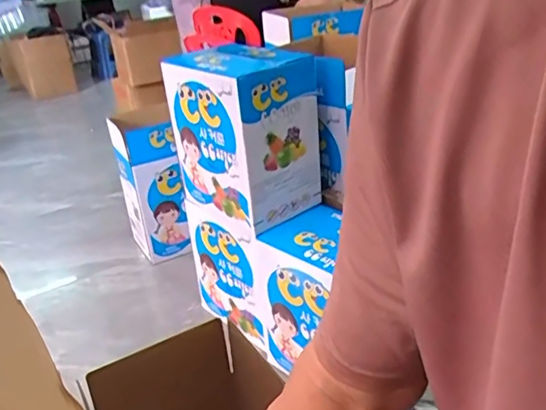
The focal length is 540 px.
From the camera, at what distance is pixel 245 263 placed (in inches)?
53.53

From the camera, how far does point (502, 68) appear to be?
22.5 cm

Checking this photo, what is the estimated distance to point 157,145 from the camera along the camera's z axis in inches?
68.24

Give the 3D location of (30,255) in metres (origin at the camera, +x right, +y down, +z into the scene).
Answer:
(-0.947, 0.198, 2.109)

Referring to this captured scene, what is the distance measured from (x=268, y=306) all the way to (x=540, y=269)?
1141 millimetres

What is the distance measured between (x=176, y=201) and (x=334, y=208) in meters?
0.672

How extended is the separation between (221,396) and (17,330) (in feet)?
1.313

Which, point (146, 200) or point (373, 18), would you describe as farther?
point (146, 200)

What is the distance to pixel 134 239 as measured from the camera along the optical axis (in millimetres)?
2112

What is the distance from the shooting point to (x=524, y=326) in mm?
217

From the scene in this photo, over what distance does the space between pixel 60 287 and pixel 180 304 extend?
1.453 ft

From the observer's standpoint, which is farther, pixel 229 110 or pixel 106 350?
pixel 106 350

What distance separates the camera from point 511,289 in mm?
217

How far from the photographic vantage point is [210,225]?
1392 mm

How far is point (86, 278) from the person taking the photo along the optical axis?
1.841m

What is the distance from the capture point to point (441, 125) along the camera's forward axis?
24.2 cm

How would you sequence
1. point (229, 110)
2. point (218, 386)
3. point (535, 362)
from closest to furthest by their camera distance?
point (535, 362) < point (218, 386) < point (229, 110)

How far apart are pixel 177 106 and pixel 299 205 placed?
39.0cm

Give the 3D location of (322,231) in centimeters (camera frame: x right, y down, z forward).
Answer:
(11.6, 6.1, 125.0)

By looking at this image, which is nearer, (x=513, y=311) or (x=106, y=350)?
(x=513, y=311)

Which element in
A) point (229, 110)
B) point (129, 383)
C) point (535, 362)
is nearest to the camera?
point (535, 362)

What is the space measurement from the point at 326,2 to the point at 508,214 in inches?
81.08

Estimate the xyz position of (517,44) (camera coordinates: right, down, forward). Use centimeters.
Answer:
(10.0, -6.6, 22.1)
